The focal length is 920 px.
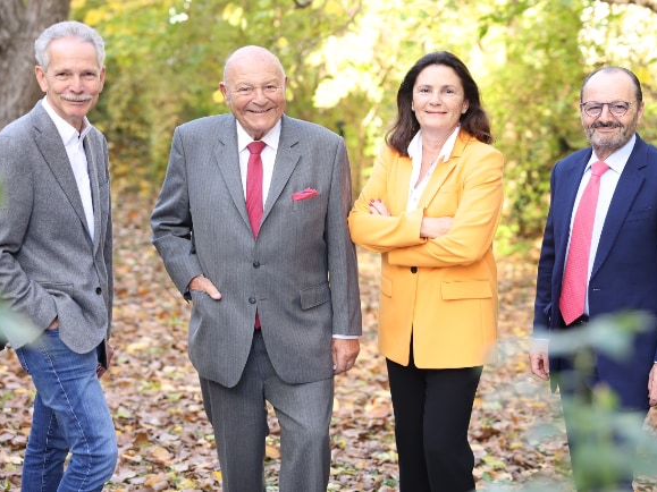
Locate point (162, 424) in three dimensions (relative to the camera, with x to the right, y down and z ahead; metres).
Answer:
(-1.13, 1.22, 6.26)

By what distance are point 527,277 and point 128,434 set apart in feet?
28.0

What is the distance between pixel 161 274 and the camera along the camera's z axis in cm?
1191

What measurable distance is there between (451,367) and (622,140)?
1.11 meters

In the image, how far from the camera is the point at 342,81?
9655 millimetres

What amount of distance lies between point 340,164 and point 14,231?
131cm

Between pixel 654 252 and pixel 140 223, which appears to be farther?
pixel 140 223

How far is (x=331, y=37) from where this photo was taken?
9227 millimetres

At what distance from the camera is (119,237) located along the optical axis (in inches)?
538

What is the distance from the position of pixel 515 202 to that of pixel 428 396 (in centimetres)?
1108

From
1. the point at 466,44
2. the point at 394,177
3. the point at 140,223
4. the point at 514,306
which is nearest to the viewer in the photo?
the point at 394,177

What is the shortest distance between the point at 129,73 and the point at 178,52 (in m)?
1.86

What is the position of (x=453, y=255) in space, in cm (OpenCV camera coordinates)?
(49, 4, 361)

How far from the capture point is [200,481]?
5.15 m

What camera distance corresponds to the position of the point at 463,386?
373 cm

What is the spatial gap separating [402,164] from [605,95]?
2.99 feet

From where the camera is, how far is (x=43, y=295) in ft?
10.8

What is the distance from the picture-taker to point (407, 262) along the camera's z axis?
12.3 feet

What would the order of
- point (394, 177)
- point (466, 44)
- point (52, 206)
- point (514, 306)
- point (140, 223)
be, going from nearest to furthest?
point (52, 206)
point (394, 177)
point (466, 44)
point (514, 306)
point (140, 223)

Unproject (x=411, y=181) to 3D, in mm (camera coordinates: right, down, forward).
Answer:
(351, -272, 3877)

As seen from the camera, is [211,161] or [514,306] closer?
[211,161]

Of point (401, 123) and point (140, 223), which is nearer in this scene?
point (401, 123)

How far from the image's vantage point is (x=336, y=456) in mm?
5844
